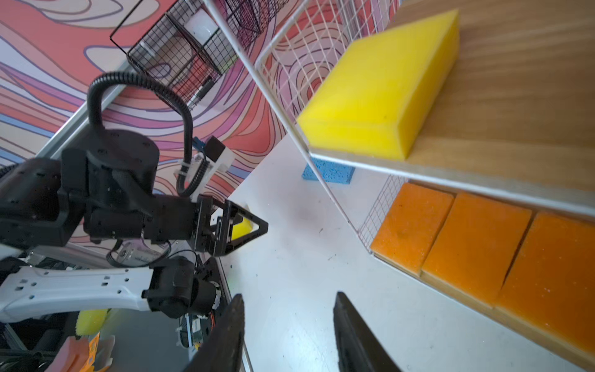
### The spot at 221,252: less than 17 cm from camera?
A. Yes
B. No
B

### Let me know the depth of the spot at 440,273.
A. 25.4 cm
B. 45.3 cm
A

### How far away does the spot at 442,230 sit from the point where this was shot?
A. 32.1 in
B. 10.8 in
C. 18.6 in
B

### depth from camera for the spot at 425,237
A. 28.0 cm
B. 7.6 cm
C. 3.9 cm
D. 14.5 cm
A

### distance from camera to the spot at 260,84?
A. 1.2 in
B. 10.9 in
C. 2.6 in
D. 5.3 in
D

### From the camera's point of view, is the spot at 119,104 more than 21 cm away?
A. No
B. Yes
B

